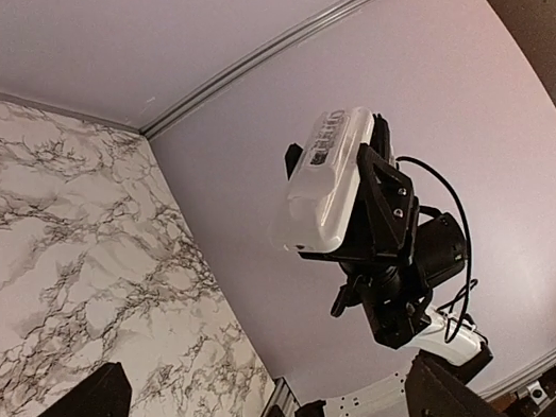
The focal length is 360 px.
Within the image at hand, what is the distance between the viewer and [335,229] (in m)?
0.202

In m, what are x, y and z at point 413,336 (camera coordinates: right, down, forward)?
(0.149, 0.142, 0.361)

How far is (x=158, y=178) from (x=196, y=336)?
0.387 m

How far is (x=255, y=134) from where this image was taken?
84.7 centimetres

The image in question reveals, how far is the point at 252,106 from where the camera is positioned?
0.847 meters

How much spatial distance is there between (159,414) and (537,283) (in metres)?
0.843

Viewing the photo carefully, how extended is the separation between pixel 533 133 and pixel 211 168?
0.799 metres

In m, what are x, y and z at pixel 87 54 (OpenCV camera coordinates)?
(-0.322, -0.261, 0.511)

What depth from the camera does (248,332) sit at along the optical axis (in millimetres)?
860

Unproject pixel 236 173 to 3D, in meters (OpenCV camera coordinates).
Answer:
(-0.100, -0.084, 0.859)

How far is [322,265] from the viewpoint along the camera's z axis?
32.23 inches

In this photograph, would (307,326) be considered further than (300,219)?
Yes

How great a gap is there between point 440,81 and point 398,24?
17.3 centimetres

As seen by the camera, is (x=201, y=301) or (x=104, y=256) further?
(x=201, y=301)

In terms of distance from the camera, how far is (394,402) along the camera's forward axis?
0.540 m

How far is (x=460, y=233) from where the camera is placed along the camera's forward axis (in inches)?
12.82

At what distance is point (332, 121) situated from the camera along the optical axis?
259mm

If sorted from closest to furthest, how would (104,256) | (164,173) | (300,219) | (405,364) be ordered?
(300,219)
(104,256)
(405,364)
(164,173)

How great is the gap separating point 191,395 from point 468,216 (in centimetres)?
67.6

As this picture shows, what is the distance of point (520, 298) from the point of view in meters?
0.712

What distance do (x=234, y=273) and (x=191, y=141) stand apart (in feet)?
1.140

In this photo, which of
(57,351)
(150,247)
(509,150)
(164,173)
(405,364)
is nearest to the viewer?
(57,351)

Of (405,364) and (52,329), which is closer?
(52,329)
